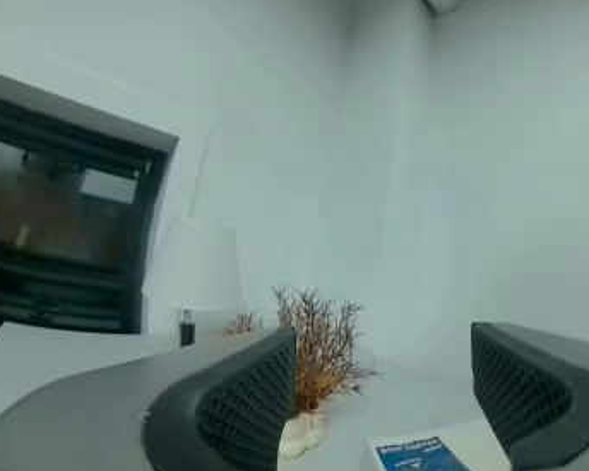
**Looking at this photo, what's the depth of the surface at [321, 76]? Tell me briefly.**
The distance between the lens and the surface at [321, 76] is 101.1 cm.

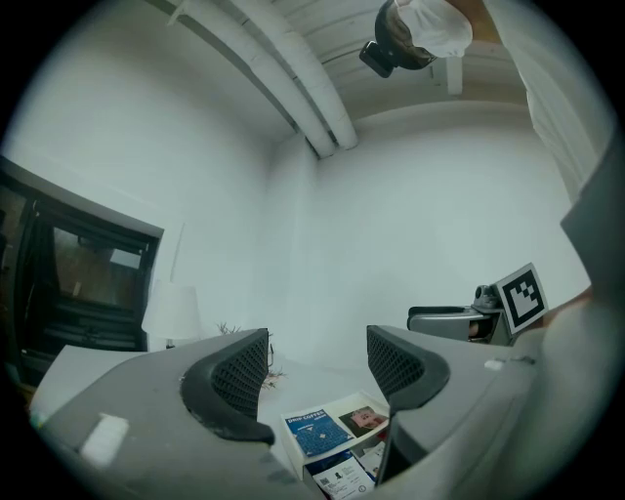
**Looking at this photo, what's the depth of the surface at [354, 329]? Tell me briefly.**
The distance between the lens and the surface at [354, 329] is 74.9 cm.

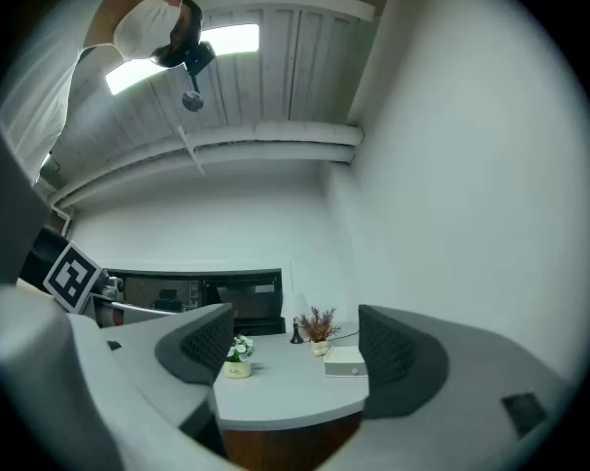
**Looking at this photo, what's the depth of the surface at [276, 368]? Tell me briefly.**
The distance between the lens and the surface at [276, 368] is 54.0 cm.

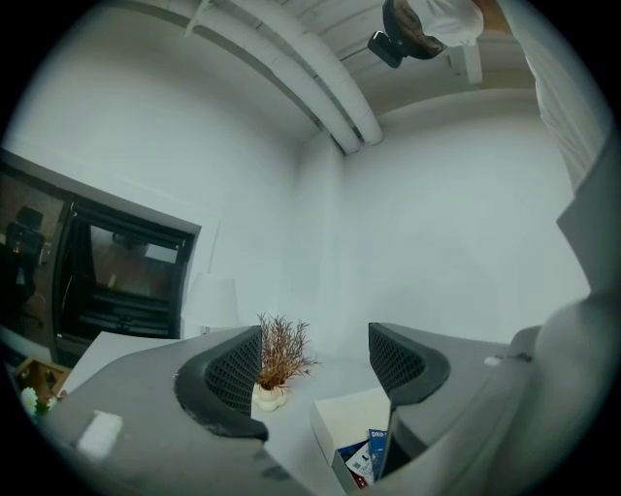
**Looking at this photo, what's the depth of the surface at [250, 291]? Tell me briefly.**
The distance between the lens and the surface at [250, 291] is 85.5 cm.

